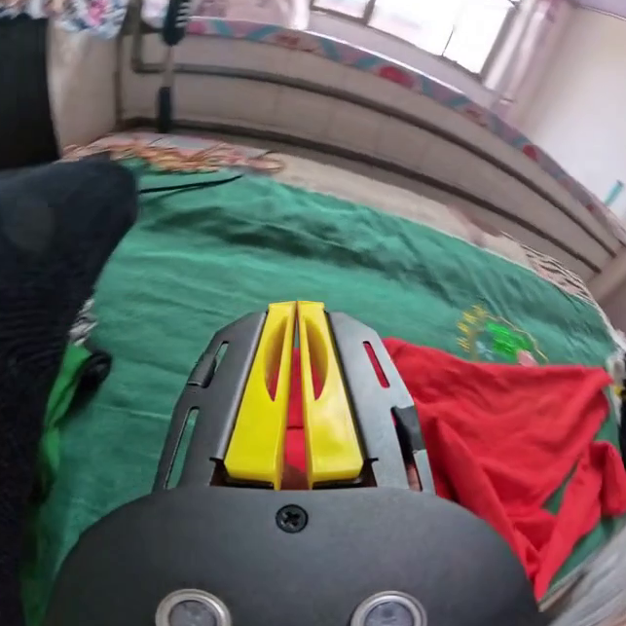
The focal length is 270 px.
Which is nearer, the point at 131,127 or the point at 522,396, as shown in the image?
the point at 522,396

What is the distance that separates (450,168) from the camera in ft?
5.13

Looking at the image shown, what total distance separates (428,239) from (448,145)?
1.18m

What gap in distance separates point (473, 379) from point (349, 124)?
1.48 metres

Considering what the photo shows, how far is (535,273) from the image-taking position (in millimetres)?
988

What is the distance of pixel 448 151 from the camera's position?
145.7cm

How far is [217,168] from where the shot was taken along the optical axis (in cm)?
70.0

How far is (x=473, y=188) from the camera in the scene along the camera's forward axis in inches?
66.05

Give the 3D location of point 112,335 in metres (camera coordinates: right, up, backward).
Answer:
(-0.320, -0.037, -0.367)

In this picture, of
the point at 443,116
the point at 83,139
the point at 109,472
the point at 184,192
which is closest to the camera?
the point at 109,472

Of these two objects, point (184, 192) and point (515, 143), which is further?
point (515, 143)

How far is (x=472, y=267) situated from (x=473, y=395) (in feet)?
1.46

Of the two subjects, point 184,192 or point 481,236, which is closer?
point 184,192

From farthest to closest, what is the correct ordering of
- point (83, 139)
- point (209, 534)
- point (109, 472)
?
point (83, 139), point (109, 472), point (209, 534)

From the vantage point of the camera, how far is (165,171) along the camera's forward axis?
619 millimetres

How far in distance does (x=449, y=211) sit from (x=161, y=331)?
1138 millimetres

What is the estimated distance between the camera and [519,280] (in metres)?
0.83

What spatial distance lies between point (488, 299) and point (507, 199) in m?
1.67

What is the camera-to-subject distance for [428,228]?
811 mm

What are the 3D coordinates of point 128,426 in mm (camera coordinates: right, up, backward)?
(-246, -155, -300)

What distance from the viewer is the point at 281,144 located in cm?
140.3

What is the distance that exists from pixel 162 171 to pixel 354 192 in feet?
1.98

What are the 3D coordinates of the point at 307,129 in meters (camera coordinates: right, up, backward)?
(-0.024, 1.047, -1.372)
